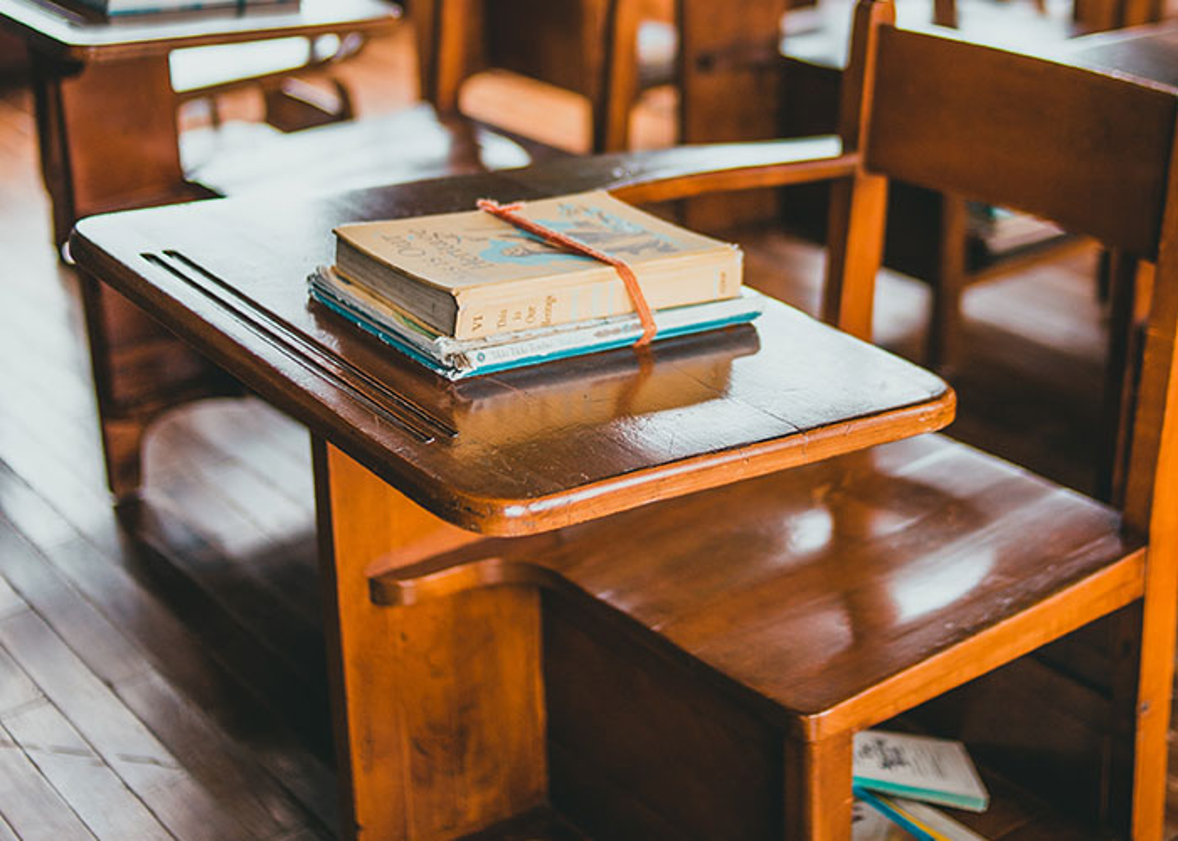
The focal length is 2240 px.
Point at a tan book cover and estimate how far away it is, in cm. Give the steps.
Location: (534, 269)
Opposite edges: (339, 266), (739, 263)
Apparent size = √((739 − 339)² + (266 − 263)²) = 400 px
True size ≈ 22.3 cm
Distance from the camera = focal length × true size ÷ apparent size = 2240 × 22.3 ÷ 400 = 124.9 cm
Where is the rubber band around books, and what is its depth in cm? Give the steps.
Location: (579, 249)
Opposite edges: (480, 199), (657, 328)
Apparent size = √((657 − 480)² + (328 − 199)²) = 219 px
True size ≈ 12.5 cm
Distance from the camera = focal length × true size ÷ apparent size = 2240 × 12.5 ÷ 219 = 127.9 cm
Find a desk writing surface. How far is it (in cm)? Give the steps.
Location: (502, 416)
Opposite edges: (78, 261), (946, 423)
Apparent size = √((946 − 78)² + (423 − 261)²) = 883 px
True size ≈ 47.4 cm
Distance from the camera = focal length × true size ÷ apparent size = 2240 × 47.4 ÷ 883 = 120.2 cm
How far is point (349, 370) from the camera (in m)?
1.208
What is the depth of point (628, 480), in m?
1.122
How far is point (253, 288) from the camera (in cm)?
130.8
